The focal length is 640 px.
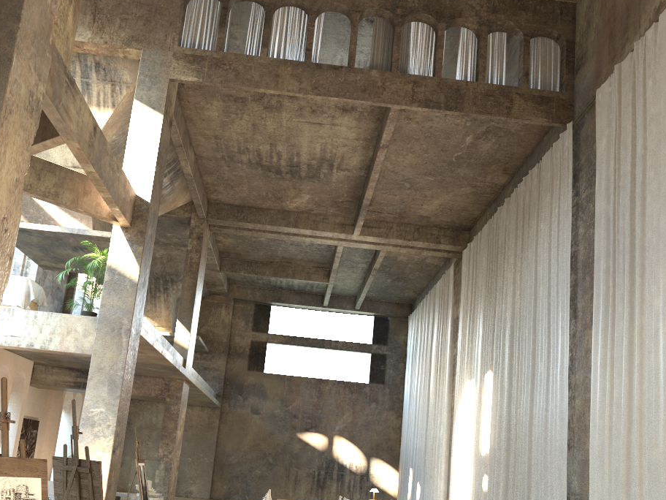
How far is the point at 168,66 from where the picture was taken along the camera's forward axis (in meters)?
13.1

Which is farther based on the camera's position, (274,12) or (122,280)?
(274,12)

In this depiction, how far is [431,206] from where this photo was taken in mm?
18909

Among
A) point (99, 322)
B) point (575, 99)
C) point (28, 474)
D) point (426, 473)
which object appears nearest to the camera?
point (28, 474)

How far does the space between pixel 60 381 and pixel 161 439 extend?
3.36m

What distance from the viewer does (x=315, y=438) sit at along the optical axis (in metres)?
27.0

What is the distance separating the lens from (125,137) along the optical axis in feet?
48.4

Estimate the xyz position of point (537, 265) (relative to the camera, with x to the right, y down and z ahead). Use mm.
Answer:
(4272, 345, 13640)

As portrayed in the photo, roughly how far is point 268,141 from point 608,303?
907cm

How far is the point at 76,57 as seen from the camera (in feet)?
44.3

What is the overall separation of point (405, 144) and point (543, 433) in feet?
24.4

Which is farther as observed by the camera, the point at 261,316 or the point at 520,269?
the point at 261,316

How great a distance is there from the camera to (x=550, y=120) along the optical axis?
13.3 m

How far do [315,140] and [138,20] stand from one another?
4687 mm

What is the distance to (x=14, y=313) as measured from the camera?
1165 cm

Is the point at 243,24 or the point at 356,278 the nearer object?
the point at 243,24

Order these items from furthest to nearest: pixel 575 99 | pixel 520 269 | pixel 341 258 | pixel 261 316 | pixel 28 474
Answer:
pixel 261 316, pixel 341 258, pixel 520 269, pixel 575 99, pixel 28 474

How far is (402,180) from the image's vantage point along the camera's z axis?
57.6ft

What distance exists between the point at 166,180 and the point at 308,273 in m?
8.76

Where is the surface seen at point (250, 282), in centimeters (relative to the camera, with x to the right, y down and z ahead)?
(-359, 142, 2803)

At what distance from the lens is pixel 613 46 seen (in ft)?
39.5

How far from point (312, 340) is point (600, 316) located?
62.3 ft

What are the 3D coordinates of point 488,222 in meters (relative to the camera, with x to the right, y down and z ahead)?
(4.18, -0.70, 17.64)
